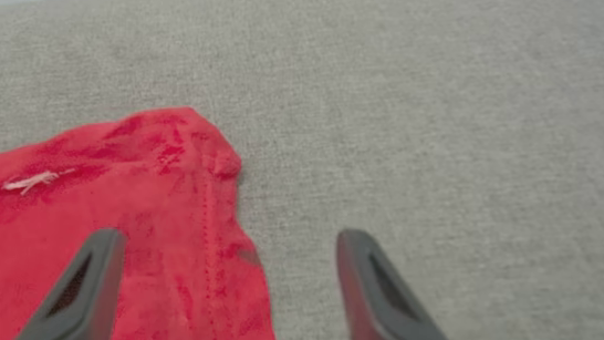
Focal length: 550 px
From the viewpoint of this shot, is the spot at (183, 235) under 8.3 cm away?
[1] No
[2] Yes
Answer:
1
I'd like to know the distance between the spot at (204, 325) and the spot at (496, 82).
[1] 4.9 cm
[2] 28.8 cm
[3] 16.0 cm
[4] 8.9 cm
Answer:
3
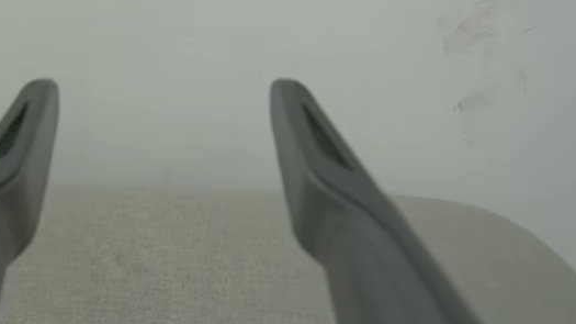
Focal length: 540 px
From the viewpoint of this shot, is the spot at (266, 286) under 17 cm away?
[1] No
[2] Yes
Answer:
1
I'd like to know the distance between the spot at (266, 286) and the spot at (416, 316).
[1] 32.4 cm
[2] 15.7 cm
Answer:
1
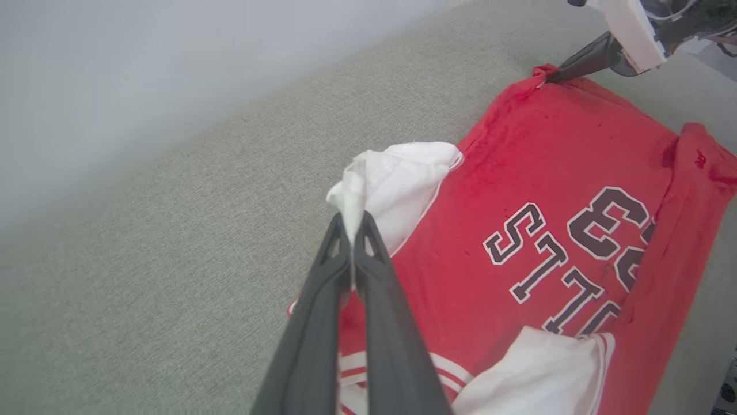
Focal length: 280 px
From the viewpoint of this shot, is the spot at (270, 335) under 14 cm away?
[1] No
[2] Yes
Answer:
1
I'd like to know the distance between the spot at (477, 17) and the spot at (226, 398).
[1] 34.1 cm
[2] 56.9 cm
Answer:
2
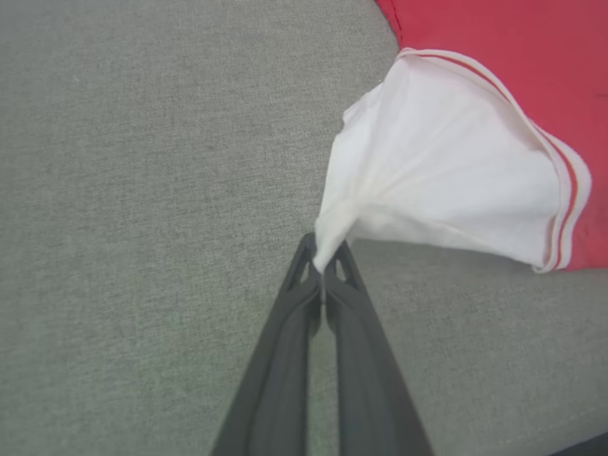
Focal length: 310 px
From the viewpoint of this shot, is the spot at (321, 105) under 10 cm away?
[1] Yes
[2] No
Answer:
2
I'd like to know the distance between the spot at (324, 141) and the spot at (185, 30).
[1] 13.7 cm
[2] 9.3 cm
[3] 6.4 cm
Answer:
1
